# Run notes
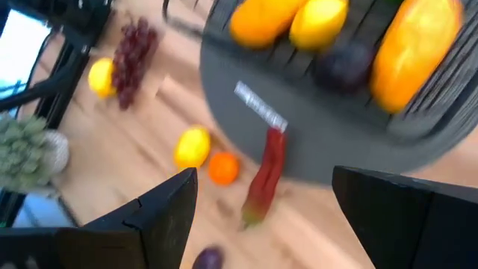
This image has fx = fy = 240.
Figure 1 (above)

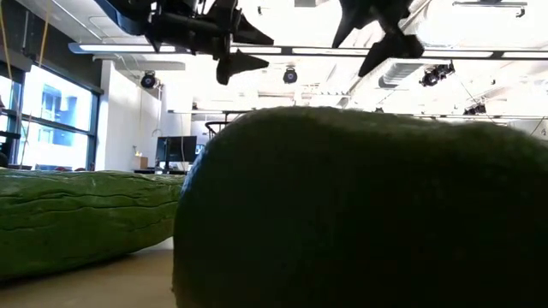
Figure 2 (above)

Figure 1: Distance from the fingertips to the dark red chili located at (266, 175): 0.20 m.
